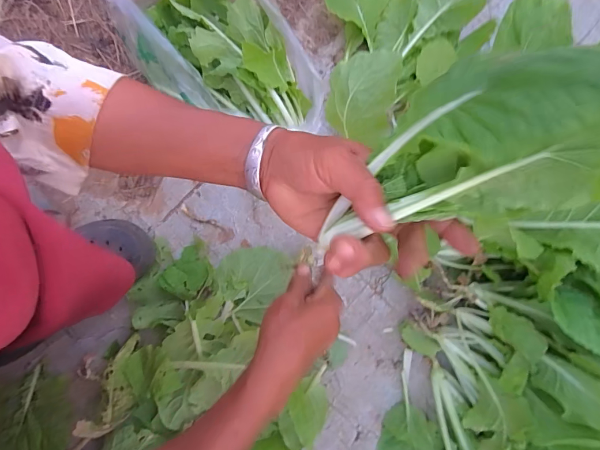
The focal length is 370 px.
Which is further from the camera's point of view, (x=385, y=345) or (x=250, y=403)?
(x=385, y=345)

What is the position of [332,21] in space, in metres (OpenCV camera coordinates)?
(0.057, -0.357, 0.634)

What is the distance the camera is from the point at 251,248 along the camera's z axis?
1.788 ft

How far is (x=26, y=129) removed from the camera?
28.3 centimetres

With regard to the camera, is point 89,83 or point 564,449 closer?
point 89,83

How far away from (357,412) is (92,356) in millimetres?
364

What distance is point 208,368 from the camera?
474 millimetres

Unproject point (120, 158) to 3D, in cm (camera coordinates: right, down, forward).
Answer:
(-14.6, -5.5, 30.0)

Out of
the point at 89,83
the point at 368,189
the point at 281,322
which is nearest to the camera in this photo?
the point at 368,189

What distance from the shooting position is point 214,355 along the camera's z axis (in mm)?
479

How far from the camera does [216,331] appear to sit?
49.9cm

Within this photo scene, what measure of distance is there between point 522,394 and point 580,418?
0.05 metres

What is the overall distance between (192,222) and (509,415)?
46.4cm

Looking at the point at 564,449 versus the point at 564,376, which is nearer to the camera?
the point at 564,449

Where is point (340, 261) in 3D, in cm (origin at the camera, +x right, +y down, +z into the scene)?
(2.6, 2.3, 23.9)

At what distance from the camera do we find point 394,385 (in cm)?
51.6

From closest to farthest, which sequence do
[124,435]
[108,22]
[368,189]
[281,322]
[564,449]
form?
1. [368,189]
2. [281,322]
3. [564,449]
4. [124,435]
5. [108,22]

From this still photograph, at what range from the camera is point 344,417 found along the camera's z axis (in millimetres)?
505

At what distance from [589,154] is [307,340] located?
23.7 centimetres

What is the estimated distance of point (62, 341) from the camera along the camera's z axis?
20.45 inches

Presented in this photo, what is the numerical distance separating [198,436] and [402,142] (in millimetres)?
269

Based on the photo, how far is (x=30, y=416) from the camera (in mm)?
485

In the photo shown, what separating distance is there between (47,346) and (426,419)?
51.3cm
